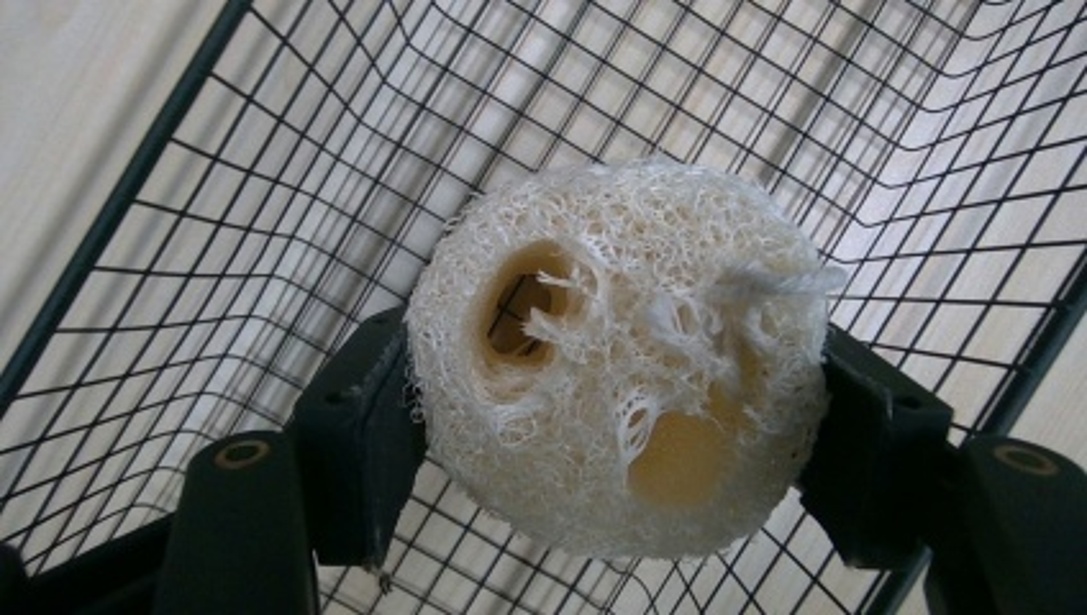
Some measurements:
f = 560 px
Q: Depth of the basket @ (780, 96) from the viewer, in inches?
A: 6.7 inches from the camera.
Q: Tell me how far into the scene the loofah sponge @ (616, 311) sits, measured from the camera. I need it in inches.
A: It's roughly 3.0 inches from the lens.
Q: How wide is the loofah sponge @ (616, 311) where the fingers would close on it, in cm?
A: 5.9 centimetres wide.
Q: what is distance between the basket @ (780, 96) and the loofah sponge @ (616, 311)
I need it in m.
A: About 0.130 metres apart.
